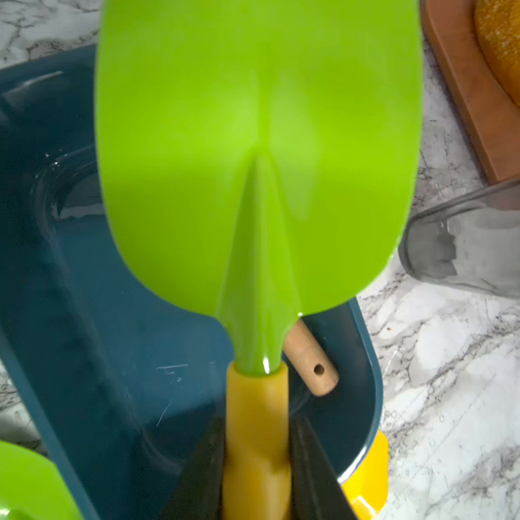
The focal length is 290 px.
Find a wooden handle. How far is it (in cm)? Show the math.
Location: (308, 358)
Opposite edges: (295, 369), (322, 350)
Apparent span = sqrt((322 - 295)**2 + (369 - 350)**2) = 33 px
Real span ~ 2.1 cm
Depth = focal length * real span / apparent span = 290 * 2.1 / 33 = 18.5 cm
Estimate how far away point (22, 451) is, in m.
0.166
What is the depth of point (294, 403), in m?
0.213
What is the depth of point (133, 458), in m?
0.177
